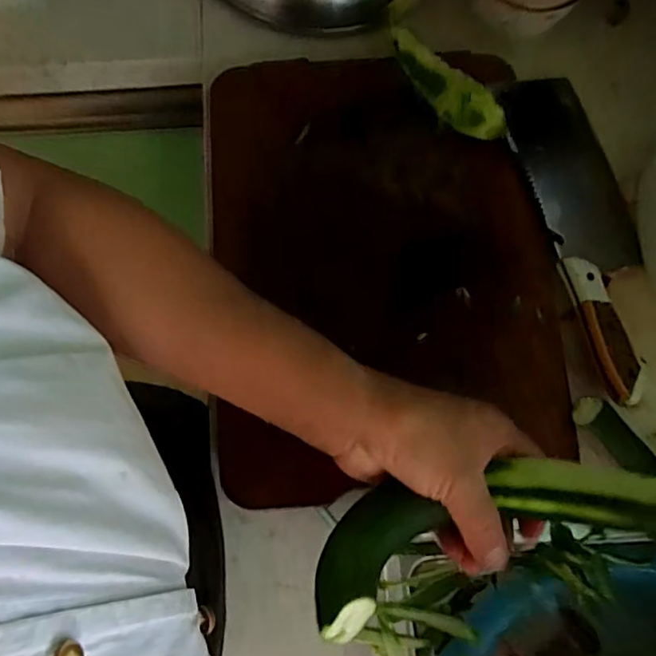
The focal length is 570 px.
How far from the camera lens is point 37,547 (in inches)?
7.05

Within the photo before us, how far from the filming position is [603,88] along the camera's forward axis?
0.582 m

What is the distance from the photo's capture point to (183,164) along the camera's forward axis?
683 millimetres

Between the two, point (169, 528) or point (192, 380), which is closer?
point (169, 528)

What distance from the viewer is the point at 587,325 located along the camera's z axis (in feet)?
1.532

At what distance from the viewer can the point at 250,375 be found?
0.288m

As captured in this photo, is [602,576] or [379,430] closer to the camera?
[379,430]

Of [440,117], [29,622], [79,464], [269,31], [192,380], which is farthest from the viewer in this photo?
[269,31]

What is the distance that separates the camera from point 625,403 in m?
0.446

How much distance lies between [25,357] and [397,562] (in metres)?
0.345

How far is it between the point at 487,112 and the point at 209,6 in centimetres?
30.3

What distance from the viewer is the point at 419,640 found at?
1.409 ft

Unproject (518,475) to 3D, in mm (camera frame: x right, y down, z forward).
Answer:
(96, 75, 282)

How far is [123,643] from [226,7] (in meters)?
0.578

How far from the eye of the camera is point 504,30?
0.537m

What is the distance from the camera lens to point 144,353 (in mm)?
308

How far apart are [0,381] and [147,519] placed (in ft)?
0.259

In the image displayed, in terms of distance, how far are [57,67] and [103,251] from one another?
1.241 feet

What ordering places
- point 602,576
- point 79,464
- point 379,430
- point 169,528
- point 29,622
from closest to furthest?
point 29,622
point 79,464
point 169,528
point 379,430
point 602,576

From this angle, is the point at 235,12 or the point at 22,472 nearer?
the point at 22,472

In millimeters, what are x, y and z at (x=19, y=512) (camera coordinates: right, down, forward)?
(-96, 58, 173)

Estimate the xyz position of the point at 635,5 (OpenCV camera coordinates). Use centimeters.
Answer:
(29.3, -30.5, 56.3)

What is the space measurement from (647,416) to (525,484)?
0.265 m
